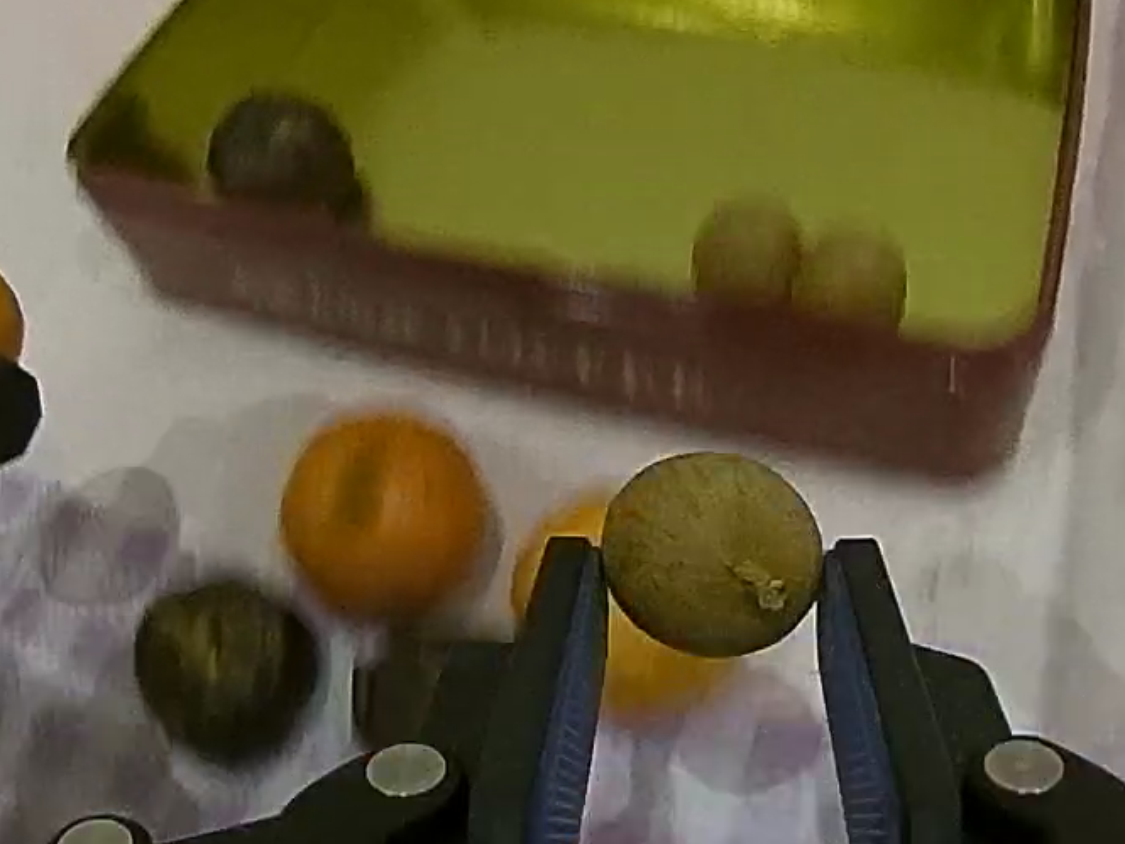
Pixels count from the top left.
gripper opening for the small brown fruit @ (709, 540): 2.4 cm
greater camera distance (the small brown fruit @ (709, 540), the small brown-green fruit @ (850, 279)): The small brown-green fruit
